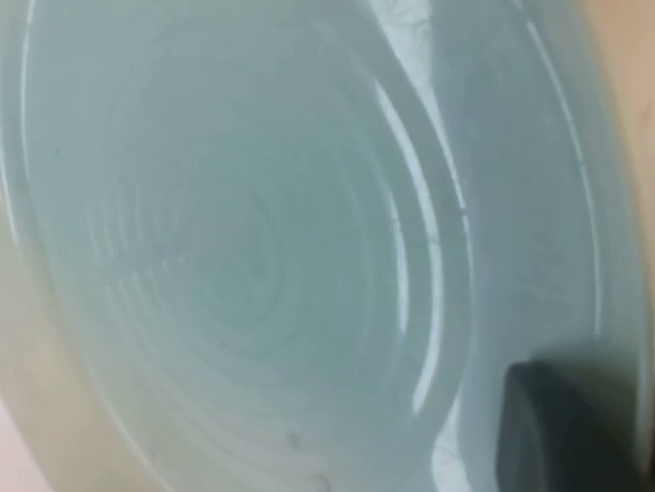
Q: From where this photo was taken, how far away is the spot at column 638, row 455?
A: 10.8 cm.
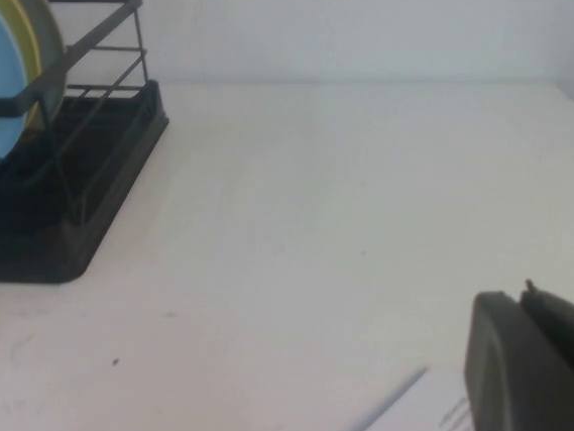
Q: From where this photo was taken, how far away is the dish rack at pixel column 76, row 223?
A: 41.1 cm.
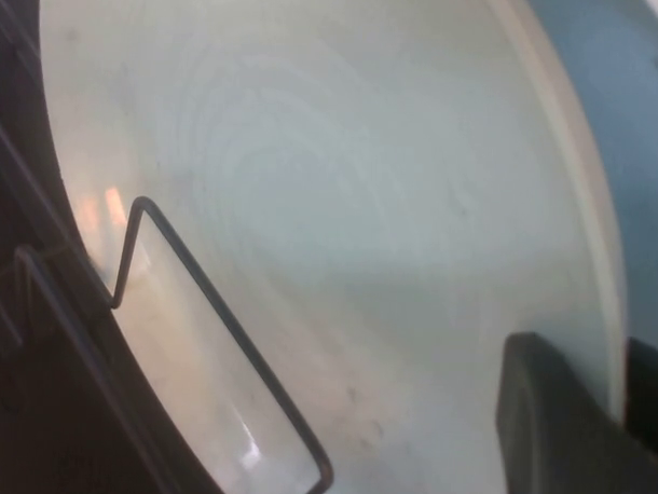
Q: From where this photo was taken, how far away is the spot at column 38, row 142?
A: 24.4 cm.
